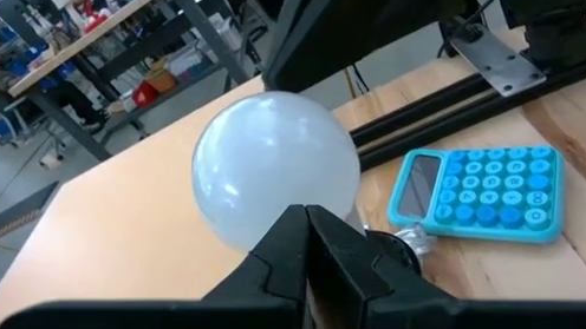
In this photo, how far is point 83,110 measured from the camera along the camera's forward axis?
10.113 ft

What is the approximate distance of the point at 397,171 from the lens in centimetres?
49.5

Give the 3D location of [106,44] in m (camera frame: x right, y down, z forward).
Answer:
(-1.489, -0.962, 2.934)

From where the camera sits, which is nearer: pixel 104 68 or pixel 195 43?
pixel 195 43

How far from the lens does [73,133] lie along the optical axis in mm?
2445

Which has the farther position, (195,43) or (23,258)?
(195,43)

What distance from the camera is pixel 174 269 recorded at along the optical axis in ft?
1.913

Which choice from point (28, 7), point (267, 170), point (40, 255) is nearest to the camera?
point (267, 170)

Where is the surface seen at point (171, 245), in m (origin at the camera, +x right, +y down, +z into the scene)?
(-0.202, 0.135, 0.627)

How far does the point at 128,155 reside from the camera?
1.022 m

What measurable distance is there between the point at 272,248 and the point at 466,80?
1.709 ft

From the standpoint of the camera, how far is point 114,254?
702 millimetres

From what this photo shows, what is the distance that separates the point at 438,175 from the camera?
16.89 inches

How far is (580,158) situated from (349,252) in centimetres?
41.5

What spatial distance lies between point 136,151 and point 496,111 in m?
0.862

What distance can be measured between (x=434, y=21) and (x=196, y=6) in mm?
2074

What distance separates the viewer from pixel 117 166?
1005 mm

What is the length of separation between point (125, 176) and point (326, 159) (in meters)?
0.918

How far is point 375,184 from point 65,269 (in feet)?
2.132

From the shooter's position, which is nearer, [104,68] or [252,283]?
[252,283]

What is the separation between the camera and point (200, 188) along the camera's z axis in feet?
0.420

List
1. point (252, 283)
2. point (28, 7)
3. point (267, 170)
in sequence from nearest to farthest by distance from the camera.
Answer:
point (252, 283), point (267, 170), point (28, 7)

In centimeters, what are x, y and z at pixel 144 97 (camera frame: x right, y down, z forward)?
(-102.5, -46.4, 256.7)
